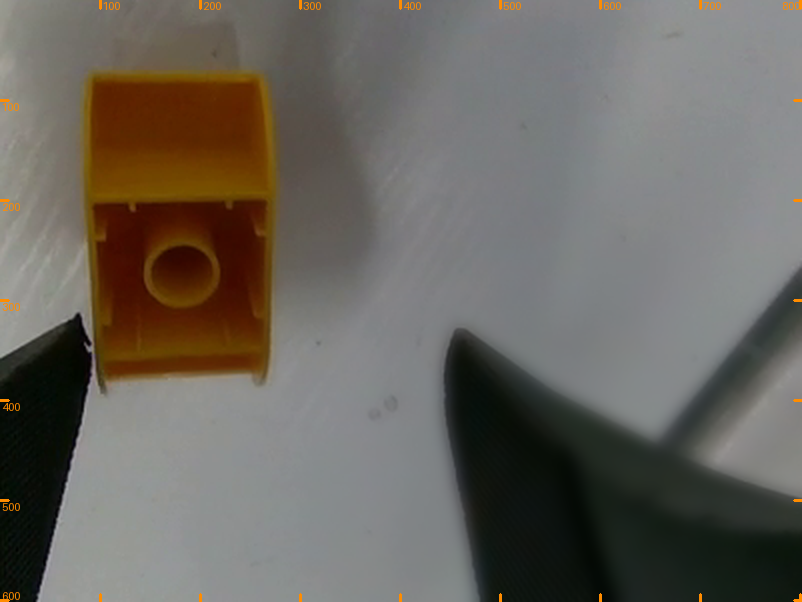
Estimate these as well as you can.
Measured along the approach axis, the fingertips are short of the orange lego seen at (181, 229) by 0.3 inches.
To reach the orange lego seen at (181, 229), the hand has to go left.
